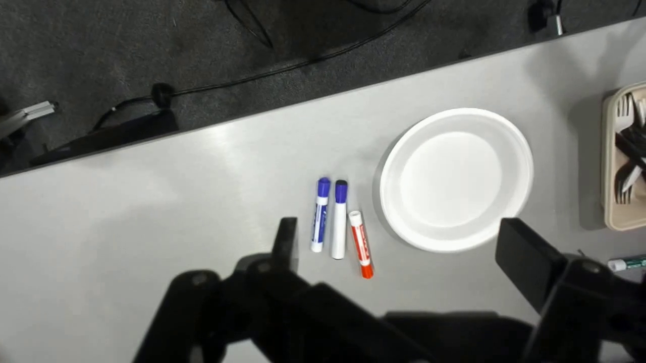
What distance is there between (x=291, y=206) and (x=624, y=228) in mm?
489

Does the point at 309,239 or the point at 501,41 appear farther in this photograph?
the point at 501,41

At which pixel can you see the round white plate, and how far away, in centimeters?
(456, 180), 56.2 centimeters

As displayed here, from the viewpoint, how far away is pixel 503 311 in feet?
2.153

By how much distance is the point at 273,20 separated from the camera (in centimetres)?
120.6

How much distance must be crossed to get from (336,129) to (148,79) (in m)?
1.006

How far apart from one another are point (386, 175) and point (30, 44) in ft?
4.414

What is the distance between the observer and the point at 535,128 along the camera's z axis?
538 millimetres

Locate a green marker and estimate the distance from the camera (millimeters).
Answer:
[629,263], 610 millimeters

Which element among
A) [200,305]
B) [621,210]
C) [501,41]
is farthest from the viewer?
[501,41]

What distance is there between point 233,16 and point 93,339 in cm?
99.2

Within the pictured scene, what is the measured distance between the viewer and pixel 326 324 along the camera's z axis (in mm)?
84

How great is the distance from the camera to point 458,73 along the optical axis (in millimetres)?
507

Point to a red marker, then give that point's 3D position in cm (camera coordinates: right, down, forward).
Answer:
(361, 245), at (5.8, 9.7, 57.6)

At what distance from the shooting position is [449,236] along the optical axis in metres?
0.588

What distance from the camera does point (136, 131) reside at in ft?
3.362

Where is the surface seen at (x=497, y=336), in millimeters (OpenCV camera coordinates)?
(42, 37, 89)

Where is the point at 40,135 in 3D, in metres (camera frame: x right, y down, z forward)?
(-1.022, -0.171, 1.334)

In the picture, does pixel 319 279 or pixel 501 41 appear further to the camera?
pixel 501 41

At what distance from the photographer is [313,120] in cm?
52.3

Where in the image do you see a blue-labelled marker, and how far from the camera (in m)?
(320,216), 0.561 m
